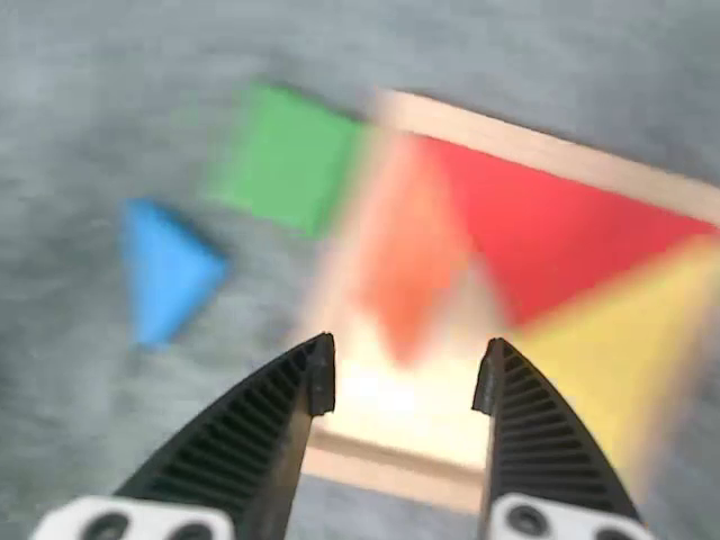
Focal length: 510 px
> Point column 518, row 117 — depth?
6 inches.
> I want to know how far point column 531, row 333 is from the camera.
6 inches.
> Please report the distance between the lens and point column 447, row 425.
7 inches.
